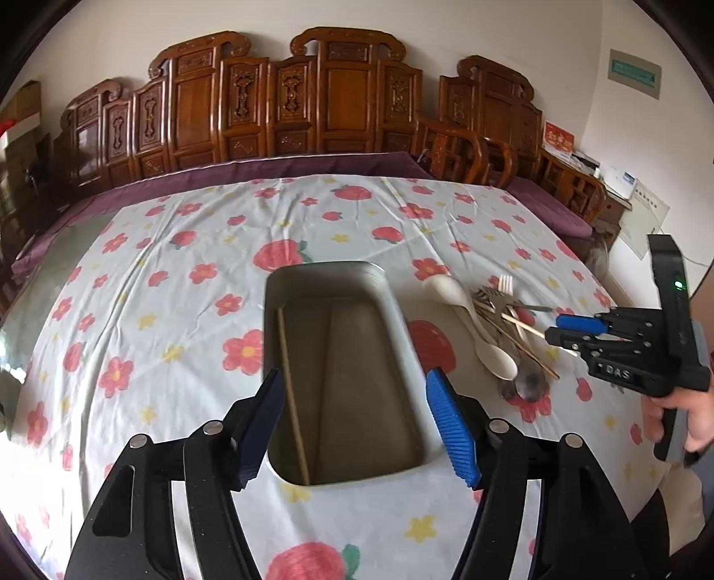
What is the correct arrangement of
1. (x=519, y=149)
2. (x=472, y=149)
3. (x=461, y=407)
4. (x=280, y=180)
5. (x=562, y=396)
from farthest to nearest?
1. (x=519, y=149)
2. (x=472, y=149)
3. (x=280, y=180)
4. (x=562, y=396)
5. (x=461, y=407)

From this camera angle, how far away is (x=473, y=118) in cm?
107.7

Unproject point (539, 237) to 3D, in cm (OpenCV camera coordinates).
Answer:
(41.6, -15.0, 51.0)

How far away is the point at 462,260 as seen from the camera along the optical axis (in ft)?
1.327

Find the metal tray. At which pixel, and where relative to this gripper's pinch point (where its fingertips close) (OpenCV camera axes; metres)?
[393,312], offset (0.036, -0.026, 0.131)

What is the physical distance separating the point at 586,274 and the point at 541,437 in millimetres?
431

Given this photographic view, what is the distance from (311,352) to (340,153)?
1.115 metres

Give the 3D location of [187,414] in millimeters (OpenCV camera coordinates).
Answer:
(-158, 104, 206)

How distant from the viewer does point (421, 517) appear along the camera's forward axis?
166 mm

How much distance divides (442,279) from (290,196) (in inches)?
13.91

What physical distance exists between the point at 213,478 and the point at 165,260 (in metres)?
0.416

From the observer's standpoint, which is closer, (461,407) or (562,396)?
(461,407)

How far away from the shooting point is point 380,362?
269 mm

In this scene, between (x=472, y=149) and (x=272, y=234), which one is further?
(x=472, y=149)

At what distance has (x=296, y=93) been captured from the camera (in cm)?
92.1

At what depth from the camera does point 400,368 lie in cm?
25.8

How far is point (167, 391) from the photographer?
0.218 m

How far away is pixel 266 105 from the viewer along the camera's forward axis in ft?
3.019
